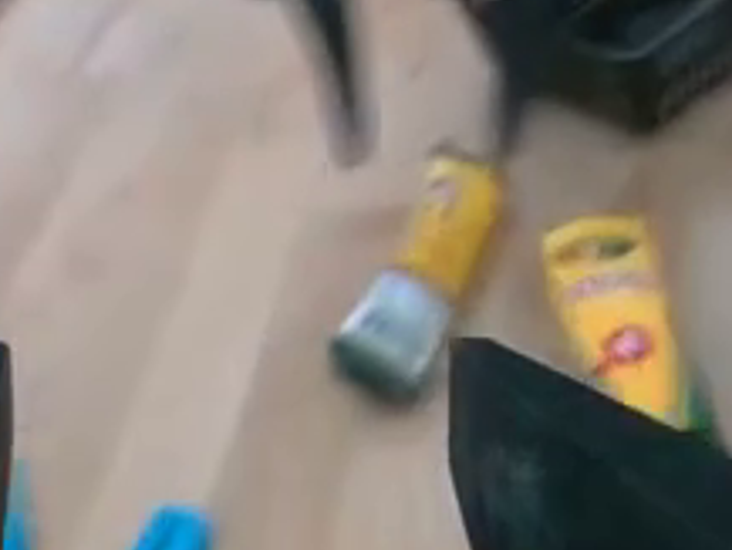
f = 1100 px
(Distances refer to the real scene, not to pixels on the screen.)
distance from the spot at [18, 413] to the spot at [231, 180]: 150 mm
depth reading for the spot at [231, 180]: 514 mm
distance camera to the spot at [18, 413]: 439 mm
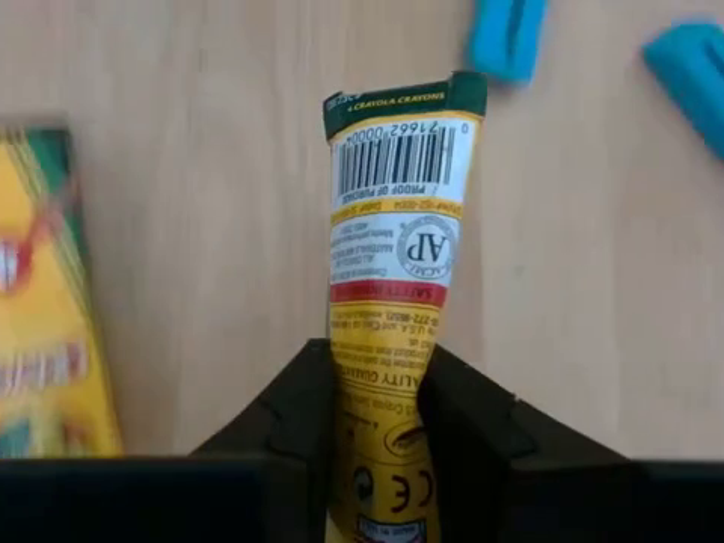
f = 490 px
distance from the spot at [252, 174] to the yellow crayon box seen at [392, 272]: 85 mm
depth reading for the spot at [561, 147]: 178 mm
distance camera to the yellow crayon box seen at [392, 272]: 84 mm
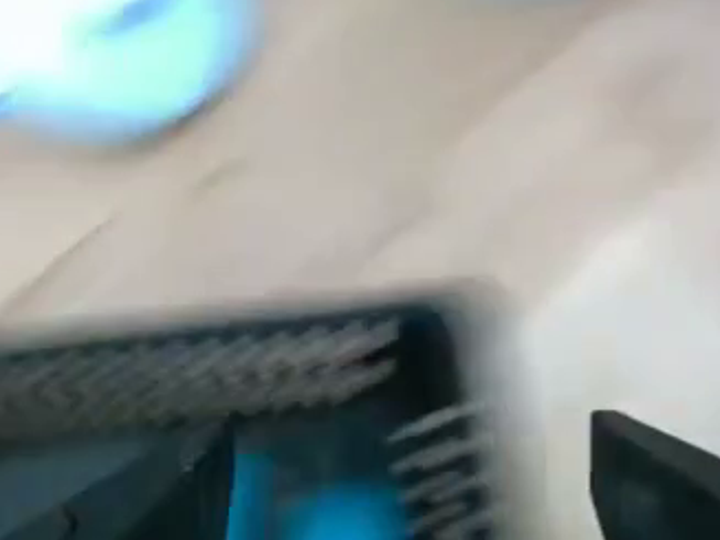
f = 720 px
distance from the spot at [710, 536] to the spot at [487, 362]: 94 mm
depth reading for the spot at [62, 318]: 170 mm
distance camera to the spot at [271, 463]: 160 mm
